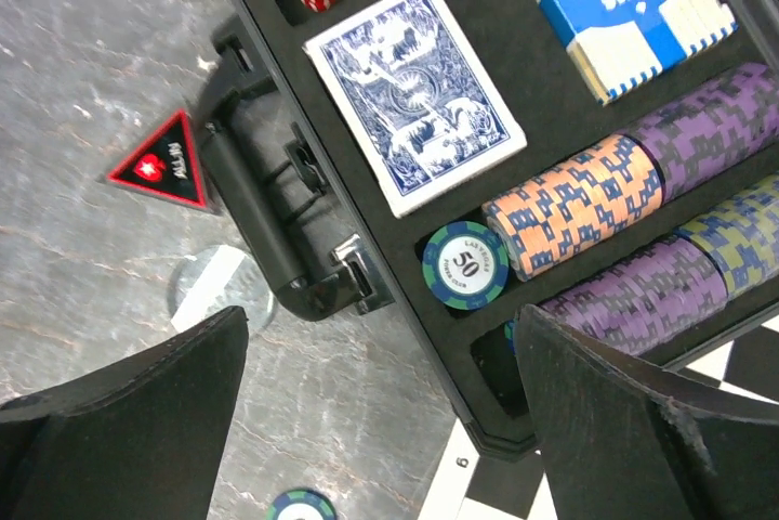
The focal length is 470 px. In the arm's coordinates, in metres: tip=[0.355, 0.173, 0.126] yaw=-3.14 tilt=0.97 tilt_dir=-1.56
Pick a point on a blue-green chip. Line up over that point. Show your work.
Blue-green chip: pixel (465, 257)
Where the gripper would land: (383, 310)
Offset right in the image ≈ 0.037 m
Offset up in the image ≈ 0.024 m
Image right, in the arm's axes = (cos(yaw), sin(yaw)) = (cos(-3.14), sin(-3.14)) = (-1.000, -0.002)
Image up, in the arm's axes = (-sin(yaw), cos(yaw)) = (0.002, -1.000)
Move = offset right * image right + offset up * image up = 0.037 * (-1.000, -0.002) + 0.024 * (0.002, -1.000) = (-0.037, -0.024) m
Goal = tip + move = (0.355, 0.173) + (-0.037, -0.024) = (0.318, 0.149) m
Distance to move = sqrt((-0.037)^2 + (-0.024)^2) = 0.044 m
Already lined up (within 0.02 m)? 0.044 >= 0.02, so no
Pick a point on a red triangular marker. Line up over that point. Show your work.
Red triangular marker: pixel (159, 172)
Where the gripper would land: (383, 310)
Offset right in the image ≈ -0.127 m
Offset up in the image ≈ 0.076 m
Image right, in the arm's axes = (cos(yaw), sin(yaw)) = (cos(-3.14), sin(-3.14)) = (-1.000, -0.002)
Image up, in the arm's axes = (-sin(yaw), cos(yaw)) = (0.002, -1.000)
Move = offset right * image right + offset up * image up = -0.127 * (-1.000, -0.002) + 0.076 * (0.002, -1.000) = (0.127, -0.076) m
Goal = tip + move = (0.355, 0.173) + (0.127, -0.076) = (0.482, 0.097) m
Distance to move = sqrt(0.127^2 + (-0.076)^2) = 0.148 m
Already lined up (within 0.02 m)? 0.148 >= 0.02, so no
